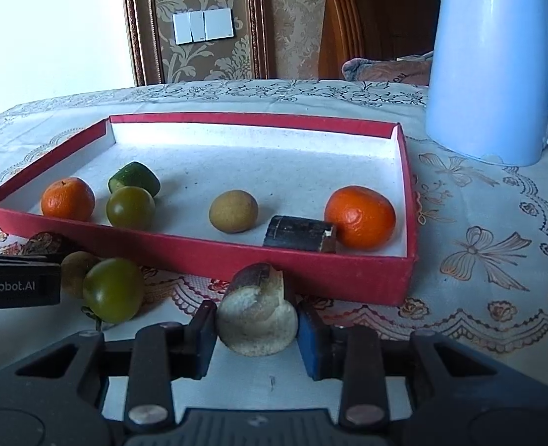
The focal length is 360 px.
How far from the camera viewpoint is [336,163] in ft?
1.048

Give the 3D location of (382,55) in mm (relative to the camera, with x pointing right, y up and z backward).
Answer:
(394, 597, -1189)

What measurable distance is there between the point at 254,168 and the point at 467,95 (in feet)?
0.745

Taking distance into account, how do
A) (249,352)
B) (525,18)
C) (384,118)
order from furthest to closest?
(384,118) > (525,18) > (249,352)

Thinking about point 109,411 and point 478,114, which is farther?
point 478,114

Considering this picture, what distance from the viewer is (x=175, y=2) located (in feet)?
2.780

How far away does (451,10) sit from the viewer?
0.990ft

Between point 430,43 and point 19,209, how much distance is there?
5.110ft

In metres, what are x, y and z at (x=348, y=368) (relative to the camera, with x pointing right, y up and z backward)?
(0.016, -0.031, -0.074)

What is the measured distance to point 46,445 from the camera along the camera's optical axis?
0.042 metres

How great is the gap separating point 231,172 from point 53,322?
19.2 cm

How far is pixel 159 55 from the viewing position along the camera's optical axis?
897 millimetres

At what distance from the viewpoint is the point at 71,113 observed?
0.560 m

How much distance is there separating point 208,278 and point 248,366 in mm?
65

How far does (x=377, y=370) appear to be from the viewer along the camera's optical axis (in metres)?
0.072

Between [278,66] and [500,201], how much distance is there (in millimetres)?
1042

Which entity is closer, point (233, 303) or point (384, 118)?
point (233, 303)

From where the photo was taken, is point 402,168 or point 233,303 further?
point 402,168

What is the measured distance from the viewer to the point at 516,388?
5.7 centimetres

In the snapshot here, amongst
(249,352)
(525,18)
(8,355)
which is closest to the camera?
(249,352)

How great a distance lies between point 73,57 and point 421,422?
3.478ft

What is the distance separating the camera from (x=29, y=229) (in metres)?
0.230

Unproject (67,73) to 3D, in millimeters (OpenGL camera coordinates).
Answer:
(-556, 406, -830)
